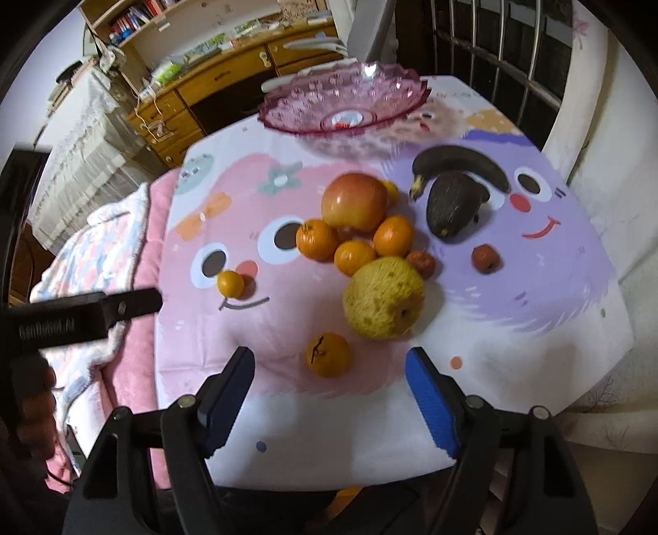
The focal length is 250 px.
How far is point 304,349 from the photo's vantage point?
242 mm

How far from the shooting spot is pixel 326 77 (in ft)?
1.200

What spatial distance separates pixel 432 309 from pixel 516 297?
0.318 ft

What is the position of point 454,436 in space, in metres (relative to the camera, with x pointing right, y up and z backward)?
(0.041, -0.051, -0.065)

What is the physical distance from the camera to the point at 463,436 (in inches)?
2.46

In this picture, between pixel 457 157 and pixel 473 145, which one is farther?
pixel 473 145

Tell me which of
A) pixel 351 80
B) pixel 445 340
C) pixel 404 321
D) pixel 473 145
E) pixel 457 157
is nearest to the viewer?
pixel 404 321

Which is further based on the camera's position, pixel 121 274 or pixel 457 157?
pixel 121 274

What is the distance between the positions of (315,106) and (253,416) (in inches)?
19.34

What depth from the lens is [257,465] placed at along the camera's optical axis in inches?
8.05

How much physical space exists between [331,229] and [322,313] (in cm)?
8.5

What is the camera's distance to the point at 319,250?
9.84 inches

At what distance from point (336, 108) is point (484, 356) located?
1.493 ft

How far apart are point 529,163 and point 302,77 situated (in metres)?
0.425

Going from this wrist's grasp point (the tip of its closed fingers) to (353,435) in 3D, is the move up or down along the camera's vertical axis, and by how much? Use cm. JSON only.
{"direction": "down", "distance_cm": 10.4}

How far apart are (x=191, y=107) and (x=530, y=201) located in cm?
143.8

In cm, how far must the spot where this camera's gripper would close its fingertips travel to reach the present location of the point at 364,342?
10.9

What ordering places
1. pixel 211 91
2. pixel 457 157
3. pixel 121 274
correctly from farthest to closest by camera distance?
pixel 211 91
pixel 121 274
pixel 457 157

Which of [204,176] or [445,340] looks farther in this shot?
[204,176]

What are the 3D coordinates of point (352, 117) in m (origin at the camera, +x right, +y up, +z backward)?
(0.039, 0.282, -0.361)

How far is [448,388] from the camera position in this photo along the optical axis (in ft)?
0.275

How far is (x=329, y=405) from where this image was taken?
216 mm

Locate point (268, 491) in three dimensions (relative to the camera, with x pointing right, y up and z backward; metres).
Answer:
(-0.065, -0.221, -0.194)

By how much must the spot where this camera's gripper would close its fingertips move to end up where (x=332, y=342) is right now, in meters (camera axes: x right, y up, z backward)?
(0.001, -0.014, -0.080)

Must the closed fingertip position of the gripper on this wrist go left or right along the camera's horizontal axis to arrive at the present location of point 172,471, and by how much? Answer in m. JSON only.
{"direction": "left", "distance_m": 0.044}

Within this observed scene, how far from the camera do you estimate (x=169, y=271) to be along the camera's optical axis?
327 mm

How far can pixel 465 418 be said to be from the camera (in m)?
0.070
